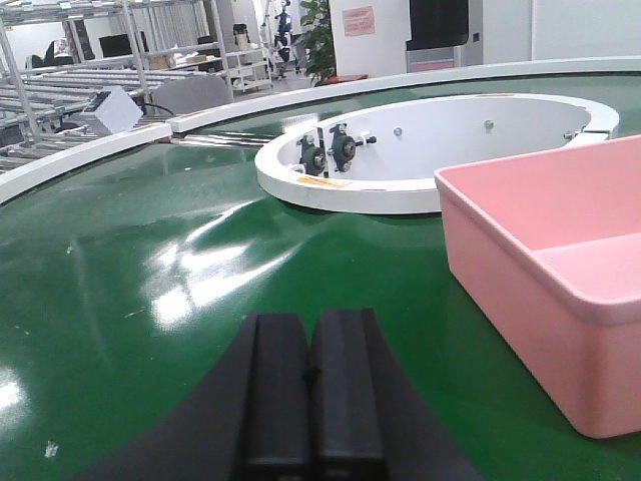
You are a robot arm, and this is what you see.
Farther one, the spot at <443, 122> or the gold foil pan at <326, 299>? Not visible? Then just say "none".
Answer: none
In this picture, how far from the camera is the pink bin at <530, 291> in centimeters? Not visible? Then just say "none".
Answer: About 30.4 centimetres from the camera.
Which one is less deep in the scene, the spot at <462, 363> or the spot at <105, 328>?
Answer: The spot at <462, 363> is closest.
Where along the depth axis is the spot at <617, 70>, counting from the camera in centimeters?
Answer: Close to 128.9 centimetres.
How far off is the green conveyor belt at <150, 301> from whoever took this picture in centimeters? Not visible? Then just say "none".
Answer: Somewhere near 51.0 centimetres.
